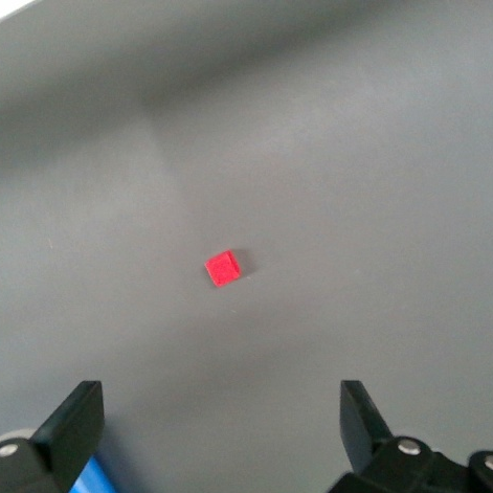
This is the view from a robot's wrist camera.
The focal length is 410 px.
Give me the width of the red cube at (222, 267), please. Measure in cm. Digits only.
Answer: 4
